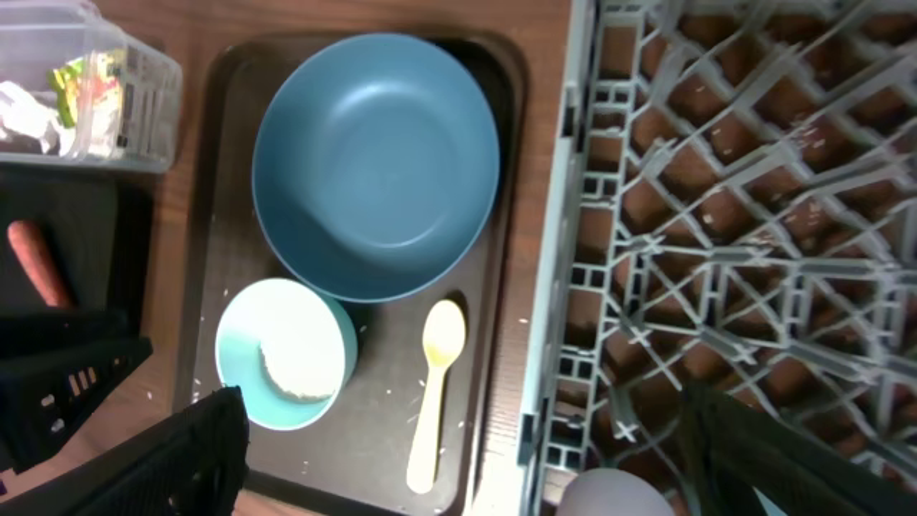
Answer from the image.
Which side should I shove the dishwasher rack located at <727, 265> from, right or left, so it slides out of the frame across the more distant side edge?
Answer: right
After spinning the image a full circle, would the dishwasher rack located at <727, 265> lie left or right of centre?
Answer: right
